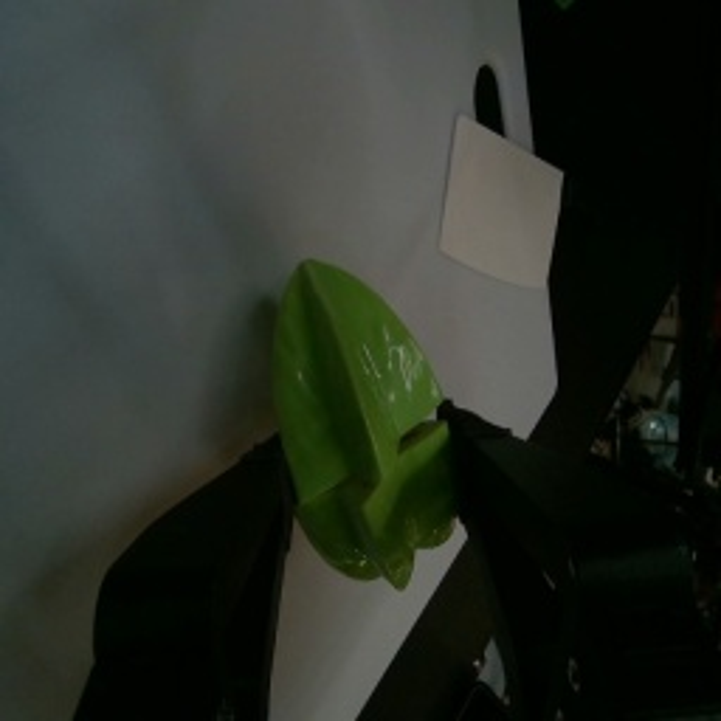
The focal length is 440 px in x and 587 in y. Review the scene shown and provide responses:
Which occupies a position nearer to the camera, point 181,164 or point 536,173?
point 181,164

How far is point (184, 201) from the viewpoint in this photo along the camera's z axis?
116mm

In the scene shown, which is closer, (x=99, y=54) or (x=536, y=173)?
(x=99, y=54)

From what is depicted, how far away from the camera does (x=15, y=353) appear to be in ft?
0.324

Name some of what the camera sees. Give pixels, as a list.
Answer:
- starfruit [356, 429]

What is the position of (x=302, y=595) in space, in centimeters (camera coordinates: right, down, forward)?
(-2.2, 6.4, 16.2)

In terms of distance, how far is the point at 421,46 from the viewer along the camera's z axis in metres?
0.160

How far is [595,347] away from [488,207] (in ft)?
0.493

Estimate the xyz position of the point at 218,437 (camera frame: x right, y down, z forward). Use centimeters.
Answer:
(-4.3, 1.7, 13.2)

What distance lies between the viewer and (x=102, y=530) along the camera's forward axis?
0.382ft

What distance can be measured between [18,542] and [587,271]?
0.288 m

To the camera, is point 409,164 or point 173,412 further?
point 409,164

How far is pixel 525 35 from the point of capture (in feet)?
0.657

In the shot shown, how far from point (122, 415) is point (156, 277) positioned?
28mm

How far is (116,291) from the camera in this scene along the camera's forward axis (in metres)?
0.109

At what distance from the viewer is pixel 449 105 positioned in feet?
0.569

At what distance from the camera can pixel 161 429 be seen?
0.397ft

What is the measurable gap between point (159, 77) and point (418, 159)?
0.093 metres
